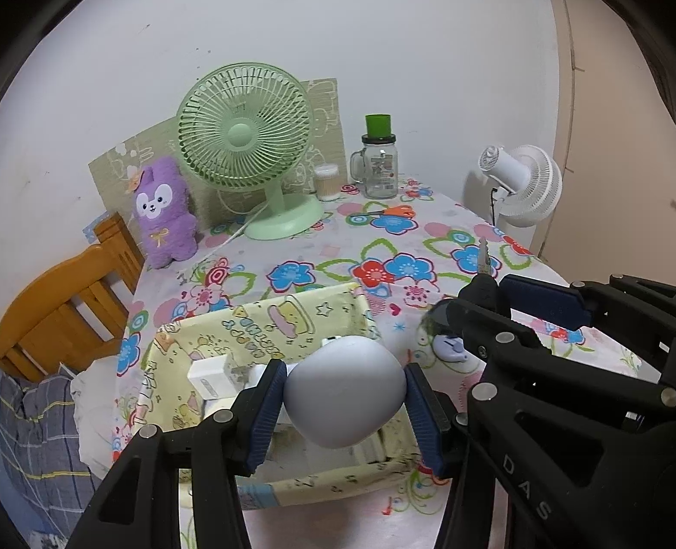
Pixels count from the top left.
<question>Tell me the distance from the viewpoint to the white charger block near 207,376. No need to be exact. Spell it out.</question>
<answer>Eight inches</answer>
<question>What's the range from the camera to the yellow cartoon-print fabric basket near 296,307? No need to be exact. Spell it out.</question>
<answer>Nine inches</answer>
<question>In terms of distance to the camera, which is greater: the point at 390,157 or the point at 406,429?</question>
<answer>The point at 390,157</answer>
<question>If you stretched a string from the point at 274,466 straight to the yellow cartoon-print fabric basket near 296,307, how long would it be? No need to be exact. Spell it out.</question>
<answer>Six inches</answer>
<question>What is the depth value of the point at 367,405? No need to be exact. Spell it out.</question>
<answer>Four inches</answer>
